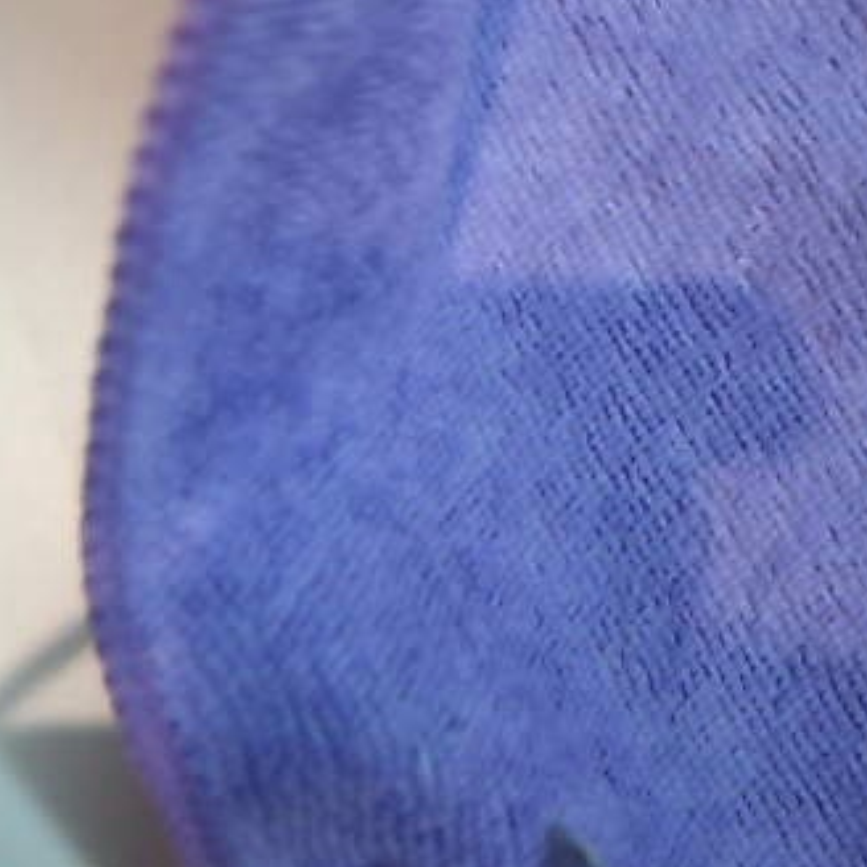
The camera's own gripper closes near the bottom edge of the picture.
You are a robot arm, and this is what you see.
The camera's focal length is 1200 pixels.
* **the cloth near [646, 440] sideways correction:** Right: 5 cm.
* **forward gap from the fingertips along the approach axis to the cloth:** 8 cm.
